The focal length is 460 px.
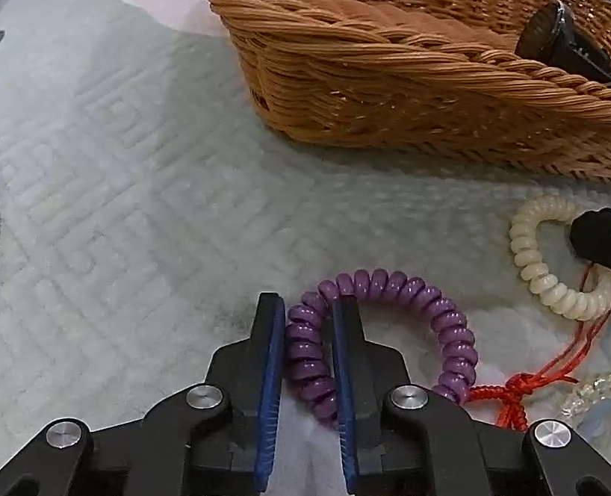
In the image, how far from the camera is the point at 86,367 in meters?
0.109

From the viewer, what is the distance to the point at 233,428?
3.10 inches

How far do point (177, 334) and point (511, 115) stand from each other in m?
0.133

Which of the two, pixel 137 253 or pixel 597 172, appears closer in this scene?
pixel 137 253

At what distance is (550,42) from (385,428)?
19.7 cm

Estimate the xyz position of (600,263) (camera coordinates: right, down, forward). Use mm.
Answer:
(115, 9, 154)

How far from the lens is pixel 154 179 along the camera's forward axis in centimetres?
15.0

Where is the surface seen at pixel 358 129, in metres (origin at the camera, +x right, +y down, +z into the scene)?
(0.019, -0.042, 0.159)

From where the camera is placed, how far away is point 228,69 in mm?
194

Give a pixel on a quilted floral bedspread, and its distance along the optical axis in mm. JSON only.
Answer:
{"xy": [82, 163], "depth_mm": 147}

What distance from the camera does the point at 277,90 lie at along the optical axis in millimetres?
141

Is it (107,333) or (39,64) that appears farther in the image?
(39,64)

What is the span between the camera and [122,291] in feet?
0.408

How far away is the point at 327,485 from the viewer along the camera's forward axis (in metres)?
0.106

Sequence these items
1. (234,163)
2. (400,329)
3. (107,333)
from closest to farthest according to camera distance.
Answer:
(107,333) < (400,329) < (234,163)

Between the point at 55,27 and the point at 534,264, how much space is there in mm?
244

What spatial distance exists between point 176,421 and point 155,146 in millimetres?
112

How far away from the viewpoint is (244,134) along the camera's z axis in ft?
0.562
